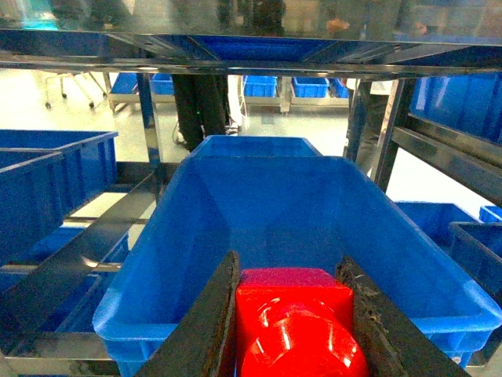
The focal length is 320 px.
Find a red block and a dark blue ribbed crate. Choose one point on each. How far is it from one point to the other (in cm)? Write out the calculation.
Red block: pixel (293, 310), depth ≈ 7.4 cm
Dark blue ribbed crate: pixel (32, 176), depth ≈ 63.2 cm
Offset in the image plane ≈ 46.2 cm
Depth offset = 63.2 - 7.4 = 55.8 cm
Distance = √(offset in the image plane² + depth offset²) = √(46.2² + 55.8²) = 72.4 cm
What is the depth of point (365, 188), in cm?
50.8
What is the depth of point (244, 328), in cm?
7.2
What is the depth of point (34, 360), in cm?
39.6
